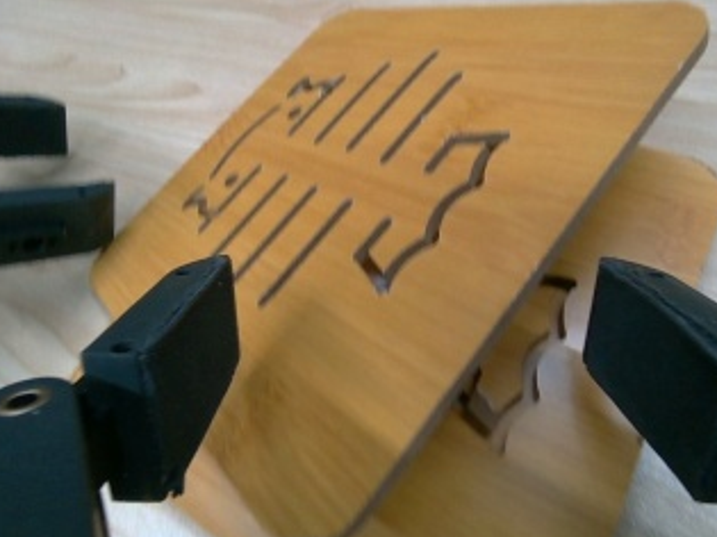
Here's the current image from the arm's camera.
### Not the pixel distance, the real one: how far is the spot at (324, 269) from the spot at (228, 199)? (Unit: m)
0.050 meters.

### Along the viewing direction, how far away is the spot at (324, 269)? (Unit: m)
0.120 meters.

### how far away is the spot at (228, 199) from the camera in this shot
(Unit: m)
0.152 meters.

### Can you tell how far the spot at (397, 494) is from the camera? (Unit: m)
0.109 meters.

### Would you say the spot at (153, 406) lies more than 0.1 meters from where the camera is? True or false?
False.

